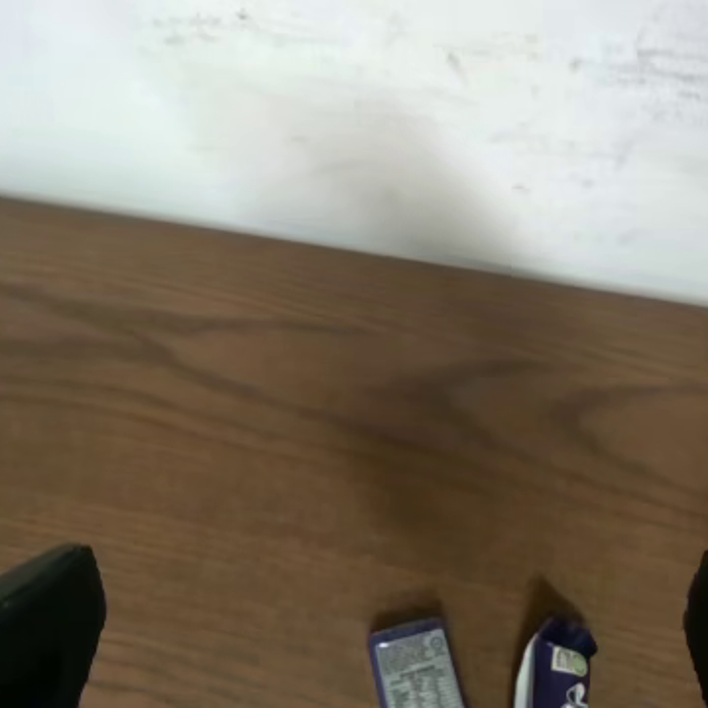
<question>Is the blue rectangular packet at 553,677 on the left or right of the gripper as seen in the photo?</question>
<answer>Right</answer>
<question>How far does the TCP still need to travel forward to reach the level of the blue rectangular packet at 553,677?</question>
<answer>13.3 centimetres</answer>
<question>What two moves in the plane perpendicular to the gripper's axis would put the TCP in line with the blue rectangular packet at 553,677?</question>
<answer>7.8 centimetres to the right and 19.8 centimetres down</answer>
